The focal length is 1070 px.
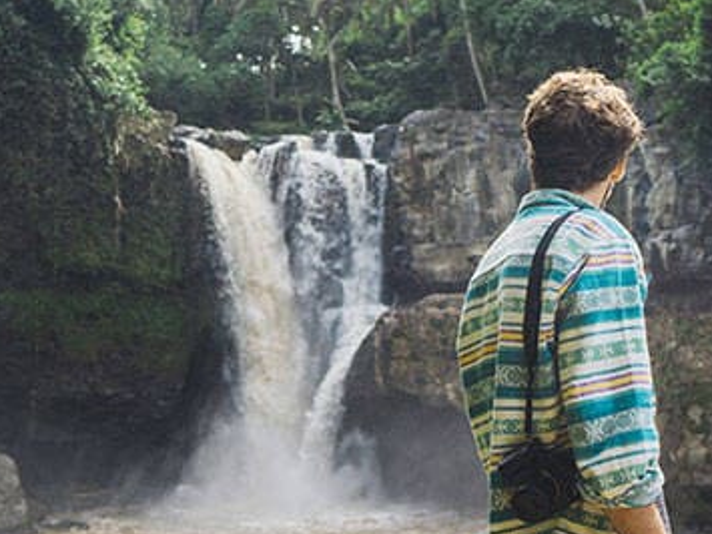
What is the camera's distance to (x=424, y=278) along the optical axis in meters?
20.9

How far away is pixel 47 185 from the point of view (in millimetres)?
18874

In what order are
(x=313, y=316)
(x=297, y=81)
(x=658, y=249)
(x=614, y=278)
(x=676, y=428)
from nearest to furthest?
(x=614, y=278), (x=676, y=428), (x=658, y=249), (x=313, y=316), (x=297, y=81)

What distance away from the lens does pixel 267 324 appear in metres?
20.6

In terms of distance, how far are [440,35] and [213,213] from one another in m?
15.4

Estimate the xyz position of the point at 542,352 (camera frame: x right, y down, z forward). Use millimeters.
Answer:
(351, 160, 1997)

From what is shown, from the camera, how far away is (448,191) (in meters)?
21.1

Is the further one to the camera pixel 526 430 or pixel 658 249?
pixel 658 249

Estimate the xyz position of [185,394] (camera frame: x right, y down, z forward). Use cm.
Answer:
(-322, 241, 2062)

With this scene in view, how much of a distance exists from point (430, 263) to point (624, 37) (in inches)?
303

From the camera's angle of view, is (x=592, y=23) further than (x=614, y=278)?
Yes

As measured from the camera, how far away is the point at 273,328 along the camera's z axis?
20.6 meters

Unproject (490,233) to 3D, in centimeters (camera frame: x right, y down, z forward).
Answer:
(266, -66, 2107)

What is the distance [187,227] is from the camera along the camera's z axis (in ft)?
66.8

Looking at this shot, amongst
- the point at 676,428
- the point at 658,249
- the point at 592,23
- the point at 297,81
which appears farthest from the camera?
the point at 297,81

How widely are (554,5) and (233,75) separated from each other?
43.7 feet

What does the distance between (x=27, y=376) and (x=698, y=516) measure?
37.8ft

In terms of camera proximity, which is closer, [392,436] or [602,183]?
[602,183]

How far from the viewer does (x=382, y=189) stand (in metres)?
21.7

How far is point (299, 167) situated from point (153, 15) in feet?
57.2

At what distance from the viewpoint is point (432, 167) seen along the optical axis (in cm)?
2122

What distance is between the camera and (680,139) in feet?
58.3

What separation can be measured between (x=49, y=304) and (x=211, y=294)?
9.62ft
